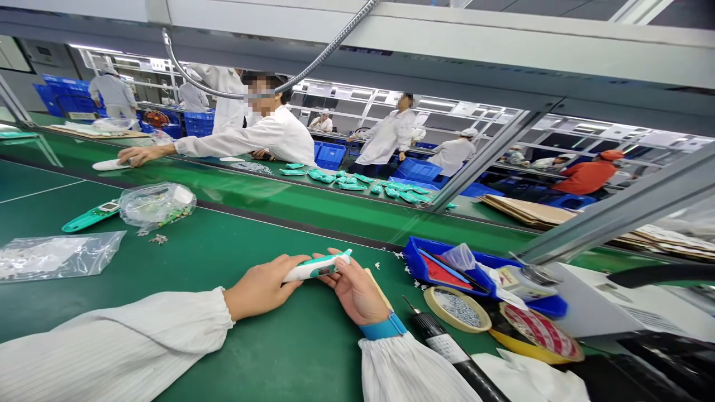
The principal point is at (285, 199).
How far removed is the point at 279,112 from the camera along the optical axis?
2.923 ft

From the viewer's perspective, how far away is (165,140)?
2.871 feet

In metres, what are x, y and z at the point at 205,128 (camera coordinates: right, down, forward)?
(-1.318, -1.560, 2.911)

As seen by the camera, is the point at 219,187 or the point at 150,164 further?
the point at 219,187

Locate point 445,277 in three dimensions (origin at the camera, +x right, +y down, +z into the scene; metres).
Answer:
(0.289, 0.189, 0.318)

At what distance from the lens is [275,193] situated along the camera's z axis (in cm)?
110.9

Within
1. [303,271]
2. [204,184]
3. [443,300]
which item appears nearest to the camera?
[303,271]

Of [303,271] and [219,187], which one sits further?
[219,187]

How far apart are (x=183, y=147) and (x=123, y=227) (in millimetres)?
467

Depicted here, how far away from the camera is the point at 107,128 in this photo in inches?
37.85

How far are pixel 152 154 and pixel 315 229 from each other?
67.6 cm

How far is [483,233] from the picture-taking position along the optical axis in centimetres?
66.0

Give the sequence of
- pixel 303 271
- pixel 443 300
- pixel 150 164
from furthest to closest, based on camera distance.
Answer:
pixel 150 164 > pixel 443 300 > pixel 303 271

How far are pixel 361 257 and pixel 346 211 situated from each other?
0.500 meters

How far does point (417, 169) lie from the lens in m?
2.856

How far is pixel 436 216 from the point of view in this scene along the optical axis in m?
0.719

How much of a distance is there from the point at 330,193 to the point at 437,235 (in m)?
0.488

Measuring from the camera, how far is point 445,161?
9.762 feet

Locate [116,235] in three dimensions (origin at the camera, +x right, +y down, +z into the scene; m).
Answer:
(-0.316, 0.091, 0.328)

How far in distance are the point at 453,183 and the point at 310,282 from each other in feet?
2.264

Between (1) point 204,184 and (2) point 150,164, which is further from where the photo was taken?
(1) point 204,184

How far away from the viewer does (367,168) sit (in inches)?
94.96

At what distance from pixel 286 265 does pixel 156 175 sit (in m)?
0.706
